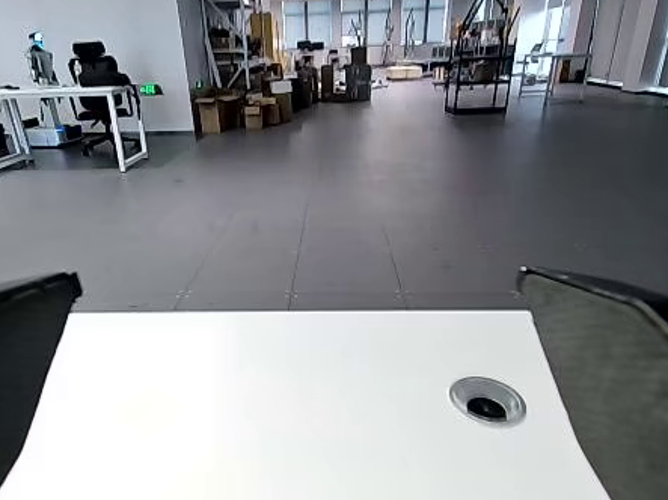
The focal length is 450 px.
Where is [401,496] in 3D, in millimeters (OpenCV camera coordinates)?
(47, 171, 308)

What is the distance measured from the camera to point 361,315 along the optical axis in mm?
542

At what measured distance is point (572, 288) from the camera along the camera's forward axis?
79 mm

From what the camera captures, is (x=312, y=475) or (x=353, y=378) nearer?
(x=312, y=475)

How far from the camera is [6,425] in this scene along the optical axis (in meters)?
0.075

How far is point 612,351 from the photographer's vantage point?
68 mm

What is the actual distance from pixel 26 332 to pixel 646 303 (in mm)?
100

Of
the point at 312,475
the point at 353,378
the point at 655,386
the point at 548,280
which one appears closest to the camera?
the point at 655,386

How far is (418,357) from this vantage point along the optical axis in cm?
45.8

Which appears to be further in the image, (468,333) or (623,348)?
(468,333)

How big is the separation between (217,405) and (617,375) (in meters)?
0.384

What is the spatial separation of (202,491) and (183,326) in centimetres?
24.1

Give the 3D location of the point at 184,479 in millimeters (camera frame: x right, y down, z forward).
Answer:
(-110, 170, 327)

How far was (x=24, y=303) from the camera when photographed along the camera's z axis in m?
0.081

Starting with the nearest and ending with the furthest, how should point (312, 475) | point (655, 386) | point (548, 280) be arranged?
1. point (655, 386)
2. point (548, 280)
3. point (312, 475)

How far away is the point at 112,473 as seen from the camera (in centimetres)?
33.4

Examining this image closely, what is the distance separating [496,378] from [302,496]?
0.217 m

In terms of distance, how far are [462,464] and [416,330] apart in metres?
0.188

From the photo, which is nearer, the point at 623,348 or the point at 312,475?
the point at 623,348

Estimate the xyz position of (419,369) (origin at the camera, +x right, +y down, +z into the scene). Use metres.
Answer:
(0.084, 0.118, 0.441)

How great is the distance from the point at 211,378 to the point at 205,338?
0.251 ft

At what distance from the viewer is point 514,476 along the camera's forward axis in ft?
1.057

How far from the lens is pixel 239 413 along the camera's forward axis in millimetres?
391
